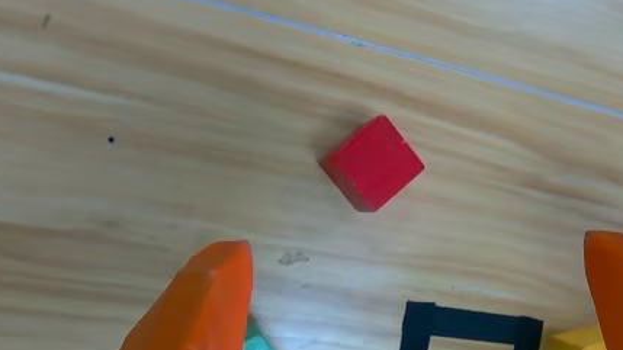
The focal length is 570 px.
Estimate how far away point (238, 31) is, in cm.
33.3
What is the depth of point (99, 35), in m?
0.312
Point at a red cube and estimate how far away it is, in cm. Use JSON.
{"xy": [373, 161], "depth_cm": 31.8}
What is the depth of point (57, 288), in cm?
31.1
